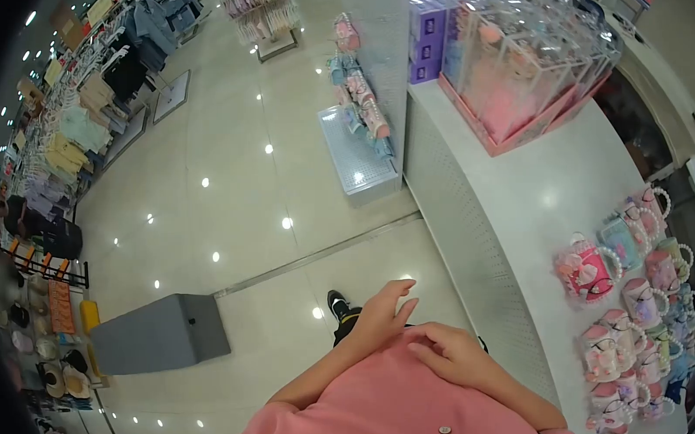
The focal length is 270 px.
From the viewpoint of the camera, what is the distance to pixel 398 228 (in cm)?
145.3

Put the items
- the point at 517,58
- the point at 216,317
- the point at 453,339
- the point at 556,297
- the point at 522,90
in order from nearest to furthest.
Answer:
the point at 453,339, the point at 517,58, the point at 522,90, the point at 556,297, the point at 216,317

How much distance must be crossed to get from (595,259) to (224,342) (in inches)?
77.63

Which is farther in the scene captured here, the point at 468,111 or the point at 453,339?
the point at 468,111

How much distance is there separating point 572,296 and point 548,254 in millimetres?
127

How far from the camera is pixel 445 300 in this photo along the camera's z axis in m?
1.298

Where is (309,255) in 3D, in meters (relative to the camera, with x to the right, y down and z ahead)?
(-0.229, 0.229, 1.587)

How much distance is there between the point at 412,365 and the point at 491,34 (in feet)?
1.992

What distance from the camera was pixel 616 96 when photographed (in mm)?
1203

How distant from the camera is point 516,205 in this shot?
56.6 cm

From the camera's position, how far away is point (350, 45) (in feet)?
3.223

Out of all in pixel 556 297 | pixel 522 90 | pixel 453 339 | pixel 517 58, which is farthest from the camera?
pixel 556 297

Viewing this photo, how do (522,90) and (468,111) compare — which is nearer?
(522,90)

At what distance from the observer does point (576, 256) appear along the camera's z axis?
41.0cm

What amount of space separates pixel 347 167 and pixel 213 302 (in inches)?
49.51

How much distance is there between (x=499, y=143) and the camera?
0.560 meters

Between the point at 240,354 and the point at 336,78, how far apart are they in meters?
1.854

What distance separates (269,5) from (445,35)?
79.38 inches

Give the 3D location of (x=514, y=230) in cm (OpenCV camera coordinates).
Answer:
(40.0, 3.2, 55.3)

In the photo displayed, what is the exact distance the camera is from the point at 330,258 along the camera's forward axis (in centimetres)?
151.6

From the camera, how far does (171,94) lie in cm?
276.8

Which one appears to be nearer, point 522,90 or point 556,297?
point 522,90

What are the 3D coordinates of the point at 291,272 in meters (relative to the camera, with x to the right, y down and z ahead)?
(-0.342, 0.331, 1.566)
